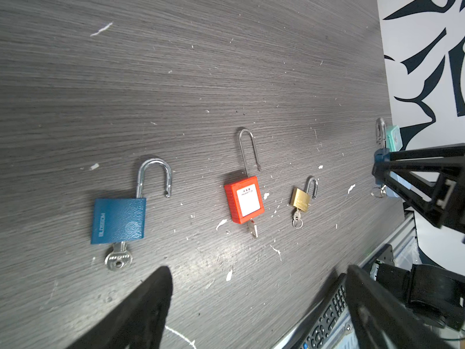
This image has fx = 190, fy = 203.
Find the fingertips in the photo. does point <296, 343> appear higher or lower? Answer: lower
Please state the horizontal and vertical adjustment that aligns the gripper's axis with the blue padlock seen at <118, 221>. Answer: left 11.5 cm, down 2.5 cm
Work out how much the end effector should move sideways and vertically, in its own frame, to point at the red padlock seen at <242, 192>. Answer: left 1.4 cm, down 4.1 cm
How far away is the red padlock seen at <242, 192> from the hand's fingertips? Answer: 14.1 cm
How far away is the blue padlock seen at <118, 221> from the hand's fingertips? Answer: 13.6 cm
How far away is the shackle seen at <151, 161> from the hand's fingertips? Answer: 15.1 cm
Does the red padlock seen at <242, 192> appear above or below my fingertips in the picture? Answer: above
